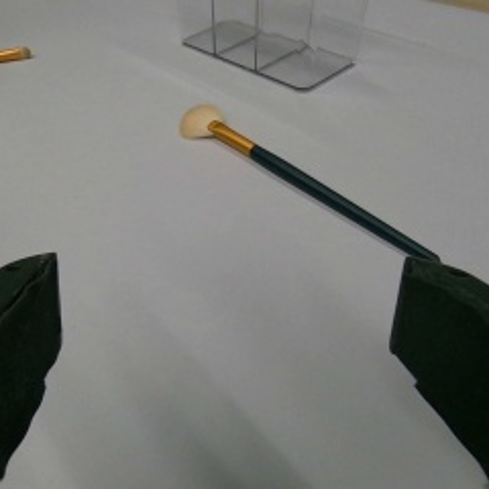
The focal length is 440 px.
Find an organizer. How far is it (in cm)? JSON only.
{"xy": [290, 39], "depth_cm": 27.1}
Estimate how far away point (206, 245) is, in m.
0.20
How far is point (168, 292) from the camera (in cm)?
18.6
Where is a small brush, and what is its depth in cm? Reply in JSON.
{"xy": [202, 123], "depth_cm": 25.9}
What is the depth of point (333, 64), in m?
0.29
